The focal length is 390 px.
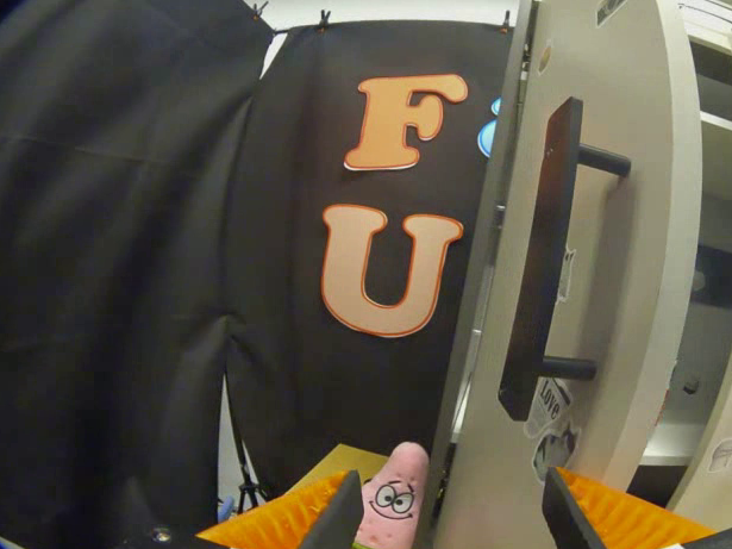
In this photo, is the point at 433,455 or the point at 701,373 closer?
the point at 433,455

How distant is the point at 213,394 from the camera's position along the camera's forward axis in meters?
0.820

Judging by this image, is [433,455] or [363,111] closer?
[433,455]

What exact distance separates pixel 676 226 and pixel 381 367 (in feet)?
2.613

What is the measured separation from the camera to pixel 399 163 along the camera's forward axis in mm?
840

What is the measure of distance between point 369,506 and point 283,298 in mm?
586

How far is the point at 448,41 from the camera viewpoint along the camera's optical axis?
0.855 meters

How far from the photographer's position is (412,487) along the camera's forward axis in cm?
45.8

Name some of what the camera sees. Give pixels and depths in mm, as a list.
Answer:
- plush toy [390, 507]: 444 mm

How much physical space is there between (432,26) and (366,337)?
3.250 feet

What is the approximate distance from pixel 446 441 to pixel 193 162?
800 millimetres

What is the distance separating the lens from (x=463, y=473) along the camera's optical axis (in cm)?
31.5

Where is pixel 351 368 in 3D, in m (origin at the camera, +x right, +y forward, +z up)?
(-0.039, 0.867, -0.247)

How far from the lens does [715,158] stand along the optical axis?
342 mm

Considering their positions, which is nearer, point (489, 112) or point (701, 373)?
point (701, 373)

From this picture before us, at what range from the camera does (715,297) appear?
1.516ft

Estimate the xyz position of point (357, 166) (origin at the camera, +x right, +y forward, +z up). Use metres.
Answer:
(-0.028, 0.869, 0.288)

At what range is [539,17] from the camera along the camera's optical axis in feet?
1.080
